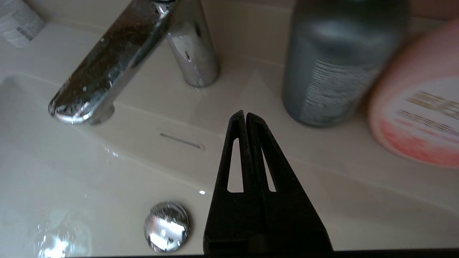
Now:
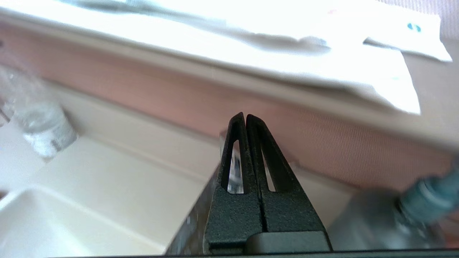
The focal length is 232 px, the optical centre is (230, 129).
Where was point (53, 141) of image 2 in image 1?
[18, 28]
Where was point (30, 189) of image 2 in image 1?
[11, 74]
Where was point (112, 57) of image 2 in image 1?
out of view
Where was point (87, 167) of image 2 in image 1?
[58, 50]
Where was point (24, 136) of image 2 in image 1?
out of view
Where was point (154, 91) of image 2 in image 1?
out of view
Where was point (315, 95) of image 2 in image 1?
out of view
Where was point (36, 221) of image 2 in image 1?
[31, 106]
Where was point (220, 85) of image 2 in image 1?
out of view
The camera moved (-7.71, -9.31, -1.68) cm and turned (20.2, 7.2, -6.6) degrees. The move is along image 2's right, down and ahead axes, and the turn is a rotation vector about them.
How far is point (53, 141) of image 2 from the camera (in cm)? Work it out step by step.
In image 1: (18, 28)
Lens distortion: small
With the camera's turn undone = (18, 28) rotated by (-20.2, -7.2, 6.6) degrees = (-5, 84)
Parallax in x = -5 - 53 = -58 px
Pixels from centre = -5 - 230 = -235 px
Depth = (focal length * move right - pixels from centre * move ahead) / parallax = (232 * (-7.71) - (-235) * (-1.68)) / (-58) = (-1788.72 - 394.8) / (-58) = -2183.52 / (-58) = 37.6 cm
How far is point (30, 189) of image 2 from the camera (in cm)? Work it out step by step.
In image 1: (11, 74)
Lens distortion: small
With the camera's turn undone = (11, 74) rotated by (-20.2, -7.2, 6.6) degrees = (-36, 126)
Parallax in x = -36 - 30 = -66 px
Pixels from centre = -36 - 230 = -266 px
Depth = (focal length * move right - pixels from centre * move ahead) / parallax = (232 * (-7.71) - (-266) * (-1.68)) / (-66) = (-1788.72 - 446.88) / (-66) = -2235.6 / (-66) = 33.9 cm
